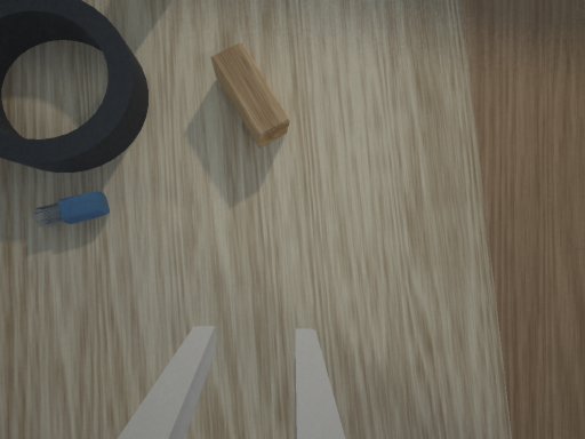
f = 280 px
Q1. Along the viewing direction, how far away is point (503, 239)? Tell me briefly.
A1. Roughly 21.5 centimetres.

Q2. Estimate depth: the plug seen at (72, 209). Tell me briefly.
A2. About 16.7 centimetres from the camera.

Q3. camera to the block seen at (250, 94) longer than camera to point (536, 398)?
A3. No.

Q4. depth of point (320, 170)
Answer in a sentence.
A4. The camera is 20.0 centimetres from point (320, 170).

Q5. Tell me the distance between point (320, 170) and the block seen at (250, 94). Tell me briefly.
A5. Approximately 6.9 centimetres.

